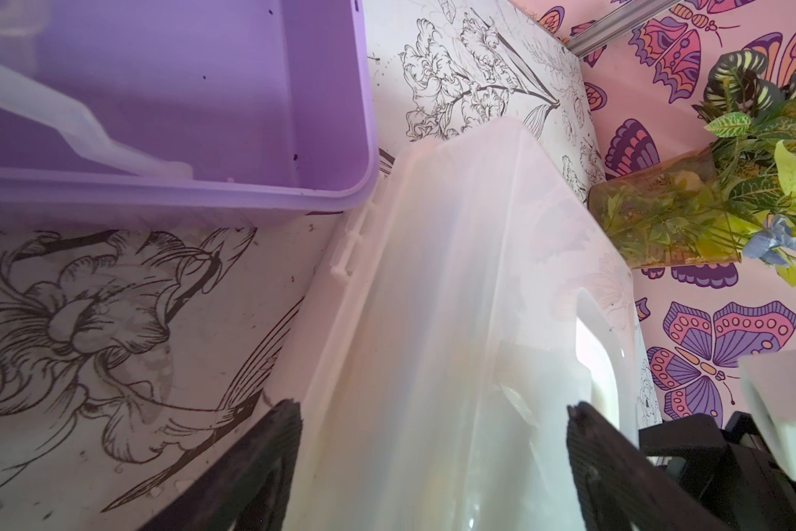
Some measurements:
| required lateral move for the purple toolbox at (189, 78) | left |
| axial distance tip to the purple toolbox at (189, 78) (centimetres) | 11.7 |
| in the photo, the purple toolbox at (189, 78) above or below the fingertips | above |
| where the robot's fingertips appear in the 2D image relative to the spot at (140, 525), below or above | above |
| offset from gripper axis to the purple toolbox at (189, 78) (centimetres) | left: 12.4 / up: 8.1 |
